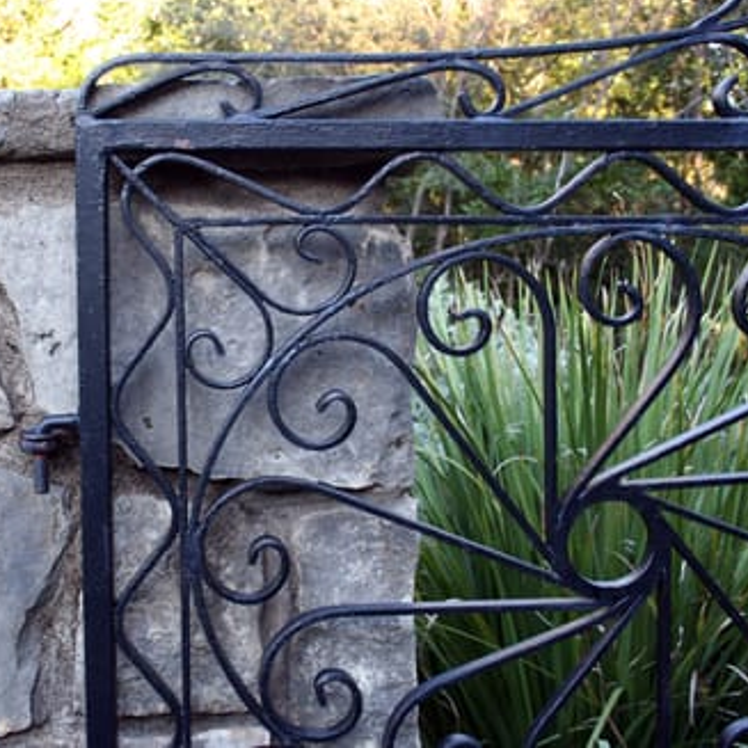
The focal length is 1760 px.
With the gripper opened to 0.1 metres, will the gray stone block seen at <266, 337> fit between the fingers?

no

